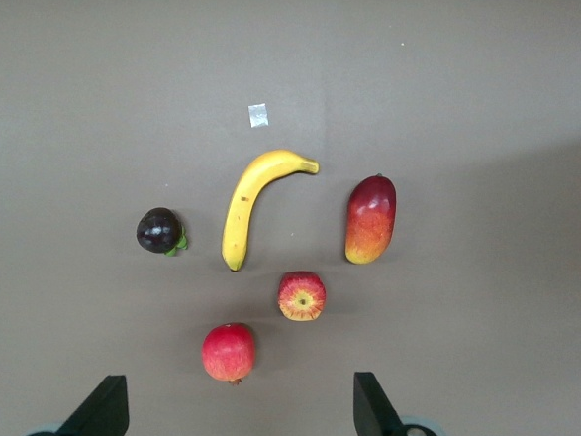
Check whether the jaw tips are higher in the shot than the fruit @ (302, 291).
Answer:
no
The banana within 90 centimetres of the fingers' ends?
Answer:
yes
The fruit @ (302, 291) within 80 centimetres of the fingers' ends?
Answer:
yes
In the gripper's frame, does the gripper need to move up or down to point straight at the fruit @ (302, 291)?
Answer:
down
